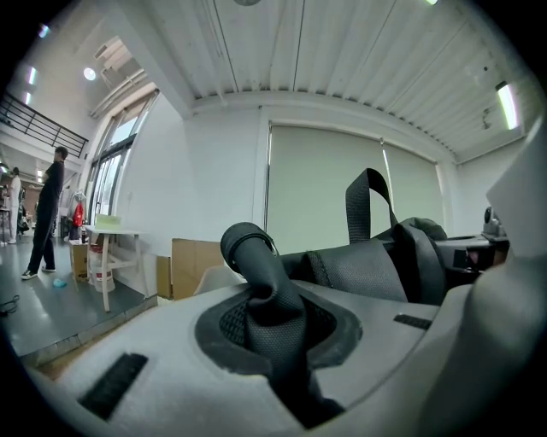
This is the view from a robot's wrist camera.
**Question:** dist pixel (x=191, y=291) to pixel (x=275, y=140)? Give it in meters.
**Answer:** I'd say 2.555 meters.

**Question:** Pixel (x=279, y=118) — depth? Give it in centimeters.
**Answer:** It's roughly 185.6 centimeters from the lens.

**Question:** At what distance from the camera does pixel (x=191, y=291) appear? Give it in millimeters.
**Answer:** It's roughly 1349 millimeters from the lens.

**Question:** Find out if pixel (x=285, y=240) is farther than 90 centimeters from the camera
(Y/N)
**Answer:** Y

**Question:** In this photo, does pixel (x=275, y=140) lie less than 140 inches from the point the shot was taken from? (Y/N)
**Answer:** Y

